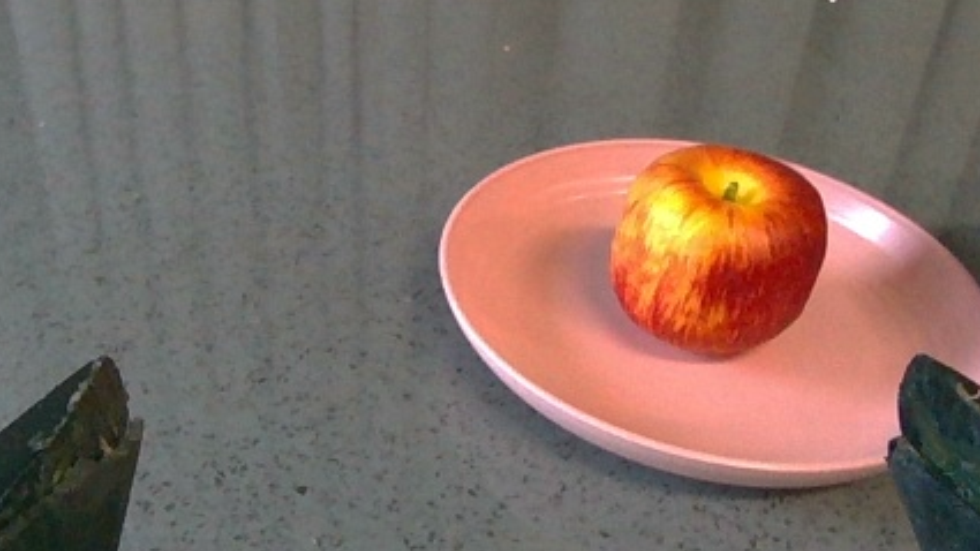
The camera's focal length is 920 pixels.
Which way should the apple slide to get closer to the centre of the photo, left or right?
left
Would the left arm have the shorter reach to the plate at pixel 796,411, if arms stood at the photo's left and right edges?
no
